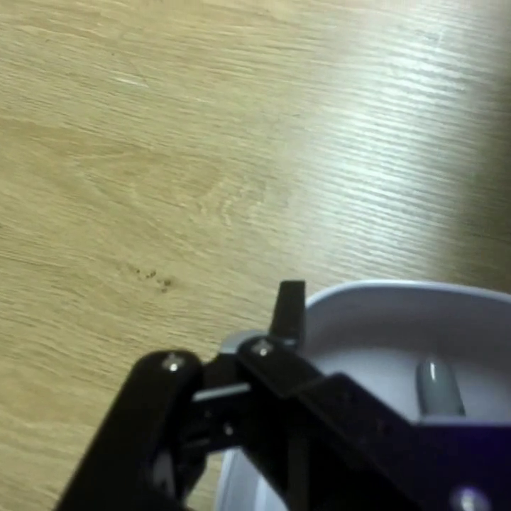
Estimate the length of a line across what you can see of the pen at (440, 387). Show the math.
Real size ≈ 2.0 cm
Edges: (417, 394), (456, 383)
Apparent size = √((456 − 417)² + (394 − 383)²) = 41 px
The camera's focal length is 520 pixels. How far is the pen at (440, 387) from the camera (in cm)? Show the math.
Depth = focal length × real size ÷ apparent size = 520 × 2.0 ÷ 41 = 25.4 cm
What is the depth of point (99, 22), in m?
0.333
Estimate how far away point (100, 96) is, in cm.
31.8
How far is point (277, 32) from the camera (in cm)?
32.6
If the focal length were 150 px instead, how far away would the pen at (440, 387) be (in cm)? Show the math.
Depth = focal length × real size ÷ apparent size = 150 × 2.0 ÷ 41 = 7.3 cm
